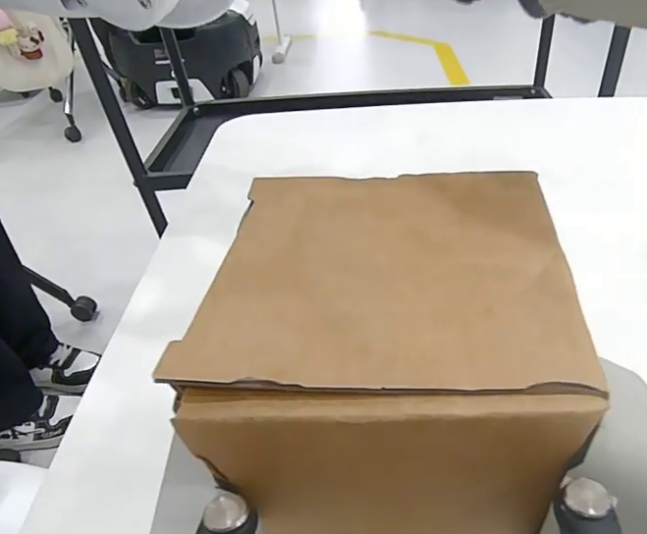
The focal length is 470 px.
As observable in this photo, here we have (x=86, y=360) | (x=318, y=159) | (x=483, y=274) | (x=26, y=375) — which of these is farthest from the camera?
(x=86, y=360)

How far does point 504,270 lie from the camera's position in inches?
4.04

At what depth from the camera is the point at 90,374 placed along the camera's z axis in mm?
1071

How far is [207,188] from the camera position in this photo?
1.246ft

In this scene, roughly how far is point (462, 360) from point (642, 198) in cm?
29.3

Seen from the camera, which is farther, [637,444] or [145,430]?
[145,430]

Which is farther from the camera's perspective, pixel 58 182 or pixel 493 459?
pixel 58 182

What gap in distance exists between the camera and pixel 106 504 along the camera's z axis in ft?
0.574

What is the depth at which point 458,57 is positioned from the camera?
2.665m

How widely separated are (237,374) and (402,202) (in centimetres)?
6.6

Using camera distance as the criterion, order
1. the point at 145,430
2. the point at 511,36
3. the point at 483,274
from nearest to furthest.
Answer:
the point at 483,274
the point at 145,430
the point at 511,36

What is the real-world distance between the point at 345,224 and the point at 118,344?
0.172 metres

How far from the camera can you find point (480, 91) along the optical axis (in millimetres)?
1070

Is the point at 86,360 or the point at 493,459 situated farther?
the point at 86,360

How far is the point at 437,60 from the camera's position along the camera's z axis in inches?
104.62

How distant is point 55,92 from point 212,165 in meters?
2.652

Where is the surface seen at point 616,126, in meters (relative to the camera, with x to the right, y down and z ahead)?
(0.243, -0.120, 0.399)

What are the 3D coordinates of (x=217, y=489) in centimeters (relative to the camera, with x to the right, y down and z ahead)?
(-2.1, 4.3, 9.0)

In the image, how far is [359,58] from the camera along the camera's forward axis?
108.79 inches

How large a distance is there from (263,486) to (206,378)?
0.026 meters

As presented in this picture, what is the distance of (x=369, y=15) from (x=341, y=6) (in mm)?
350

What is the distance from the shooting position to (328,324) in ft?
0.312

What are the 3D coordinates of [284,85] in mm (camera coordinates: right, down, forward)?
(-189, -806, 2500)
